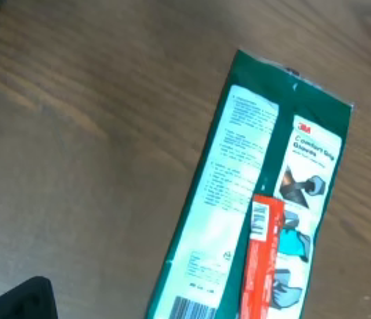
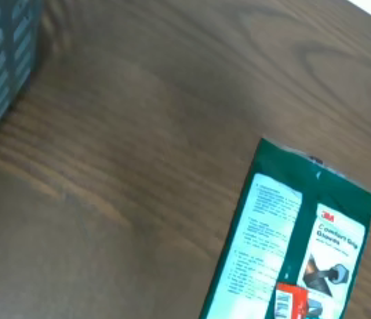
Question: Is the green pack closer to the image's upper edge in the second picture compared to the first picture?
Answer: No.

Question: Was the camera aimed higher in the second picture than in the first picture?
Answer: Yes.

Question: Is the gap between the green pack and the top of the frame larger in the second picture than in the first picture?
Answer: Yes.

